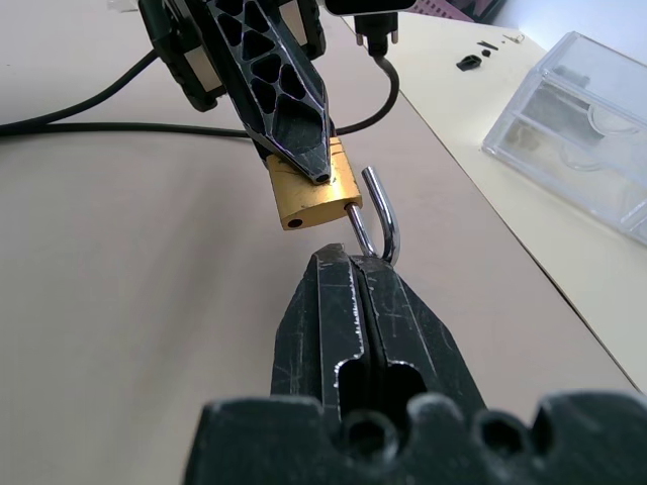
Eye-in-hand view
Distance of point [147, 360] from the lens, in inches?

The distance from the camera to point [147, 360] is 7.1in.

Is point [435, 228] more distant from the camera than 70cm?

Nope.

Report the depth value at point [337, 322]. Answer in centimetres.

Point [337, 322] lies at roughly 6.6cm from the camera.

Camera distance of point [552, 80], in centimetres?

Point [552, 80] appears at a camera distance of 33.3cm.

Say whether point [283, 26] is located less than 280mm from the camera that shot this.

Yep.

